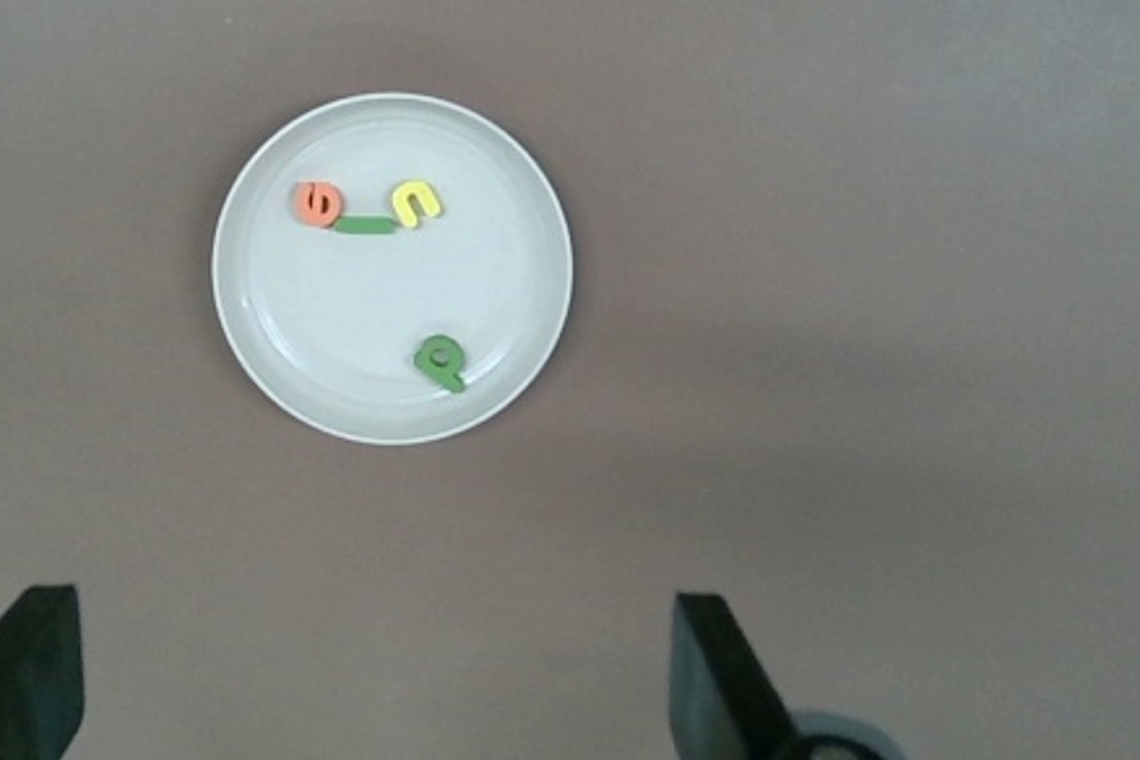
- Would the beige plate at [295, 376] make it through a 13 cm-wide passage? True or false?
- False
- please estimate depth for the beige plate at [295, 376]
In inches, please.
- 23 in
